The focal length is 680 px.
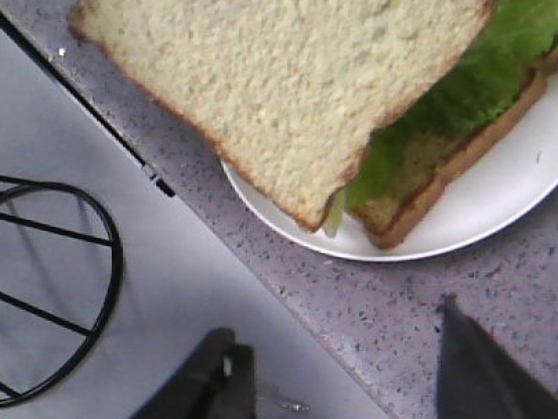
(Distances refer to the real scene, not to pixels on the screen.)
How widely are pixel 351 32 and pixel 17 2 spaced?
1.045ft

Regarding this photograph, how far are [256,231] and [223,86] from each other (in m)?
0.11

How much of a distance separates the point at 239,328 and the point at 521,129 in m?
1.03

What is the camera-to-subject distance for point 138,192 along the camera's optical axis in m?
1.47

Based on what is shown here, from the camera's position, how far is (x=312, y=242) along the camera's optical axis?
0.30m

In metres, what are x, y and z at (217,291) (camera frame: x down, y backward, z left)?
(0.155, -1.315, 0.116)

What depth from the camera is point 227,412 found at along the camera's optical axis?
0.10 m

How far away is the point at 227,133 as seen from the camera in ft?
0.77

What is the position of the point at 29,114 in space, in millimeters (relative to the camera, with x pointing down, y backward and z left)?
(-228, -1672, 591)

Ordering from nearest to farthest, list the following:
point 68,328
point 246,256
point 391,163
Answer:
point 391,163 → point 246,256 → point 68,328

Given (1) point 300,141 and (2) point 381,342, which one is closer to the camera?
(1) point 300,141

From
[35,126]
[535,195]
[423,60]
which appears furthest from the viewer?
[35,126]

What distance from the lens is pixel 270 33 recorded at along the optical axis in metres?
0.22

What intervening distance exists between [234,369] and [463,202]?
212mm

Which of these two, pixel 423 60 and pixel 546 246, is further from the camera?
pixel 546 246

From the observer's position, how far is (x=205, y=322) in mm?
1298

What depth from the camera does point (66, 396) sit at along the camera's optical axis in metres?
1.33

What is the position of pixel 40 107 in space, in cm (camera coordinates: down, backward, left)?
(-24.4, -166.8, 56.5)

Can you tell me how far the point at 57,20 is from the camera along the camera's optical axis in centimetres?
43.6

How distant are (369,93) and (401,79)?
11mm

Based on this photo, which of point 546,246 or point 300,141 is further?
point 546,246

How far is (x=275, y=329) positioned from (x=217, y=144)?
1.05 m

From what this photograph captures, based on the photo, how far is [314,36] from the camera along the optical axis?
218mm
